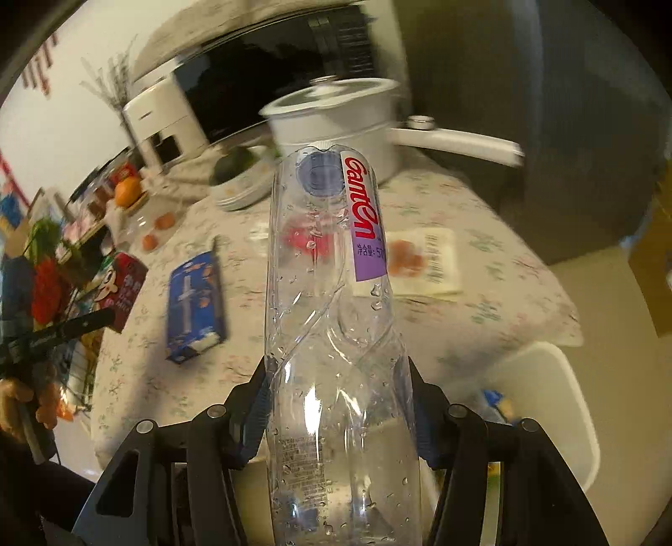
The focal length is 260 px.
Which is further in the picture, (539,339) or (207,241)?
(207,241)

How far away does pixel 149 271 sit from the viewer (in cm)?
45.9

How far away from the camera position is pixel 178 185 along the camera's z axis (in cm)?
59.5

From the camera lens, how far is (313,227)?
0.357ft

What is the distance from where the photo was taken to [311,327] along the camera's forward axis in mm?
95

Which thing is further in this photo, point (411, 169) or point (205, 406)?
point (411, 169)

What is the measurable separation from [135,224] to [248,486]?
0.597 metres

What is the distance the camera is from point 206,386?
0.273 meters

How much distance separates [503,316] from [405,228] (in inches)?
7.15

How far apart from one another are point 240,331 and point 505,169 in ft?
1.796

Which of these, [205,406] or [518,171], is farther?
[518,171]

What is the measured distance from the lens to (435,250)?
28.9cm

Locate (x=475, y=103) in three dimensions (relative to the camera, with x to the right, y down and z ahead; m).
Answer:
(0.291, -0.407, 0.378)

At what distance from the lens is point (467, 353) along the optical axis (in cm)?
22.8

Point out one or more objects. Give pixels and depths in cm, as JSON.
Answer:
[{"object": "white bin", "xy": [542, 398], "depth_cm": 22.0}]

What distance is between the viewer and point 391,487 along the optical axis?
0.068 m

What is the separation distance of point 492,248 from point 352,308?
28.6 cm

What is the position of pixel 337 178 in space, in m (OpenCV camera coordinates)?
(0.000, -0.057, 0.117)
